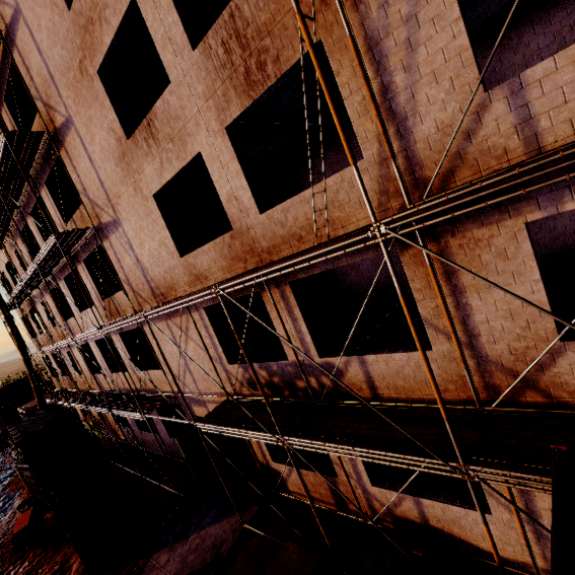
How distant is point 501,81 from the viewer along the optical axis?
10806 mm

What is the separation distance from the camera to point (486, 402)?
20.9 feet

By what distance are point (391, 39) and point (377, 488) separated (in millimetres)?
10181

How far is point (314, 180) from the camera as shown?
1578cm

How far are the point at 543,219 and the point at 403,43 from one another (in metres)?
9.31

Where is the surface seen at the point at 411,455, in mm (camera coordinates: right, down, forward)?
(2138, 2936, 5684)

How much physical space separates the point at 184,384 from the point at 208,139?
32.9ft

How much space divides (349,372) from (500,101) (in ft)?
19.7

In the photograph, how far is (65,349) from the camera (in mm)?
23394

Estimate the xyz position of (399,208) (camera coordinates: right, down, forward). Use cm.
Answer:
(204, -145, 609)

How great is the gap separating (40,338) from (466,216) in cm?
3301

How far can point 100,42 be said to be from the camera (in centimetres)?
933

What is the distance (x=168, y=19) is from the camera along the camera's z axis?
766cm

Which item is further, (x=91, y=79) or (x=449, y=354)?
(x=91, y=79)

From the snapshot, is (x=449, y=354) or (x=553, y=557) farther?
(x=449, y=354)

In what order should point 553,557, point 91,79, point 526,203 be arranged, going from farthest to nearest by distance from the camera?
point 91,79 → point 526,203 → point 553,557

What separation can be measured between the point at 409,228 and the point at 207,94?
6189 mm

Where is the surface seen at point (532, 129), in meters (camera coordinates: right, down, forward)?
(3.39, -2.19, 4.69)

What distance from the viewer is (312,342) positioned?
27.9ft

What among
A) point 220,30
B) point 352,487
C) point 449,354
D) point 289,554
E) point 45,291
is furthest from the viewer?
point 45,291

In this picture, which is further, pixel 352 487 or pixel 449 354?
pixel 352 487

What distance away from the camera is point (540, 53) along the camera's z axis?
10105 millimetres

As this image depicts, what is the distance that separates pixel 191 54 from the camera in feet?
25.0
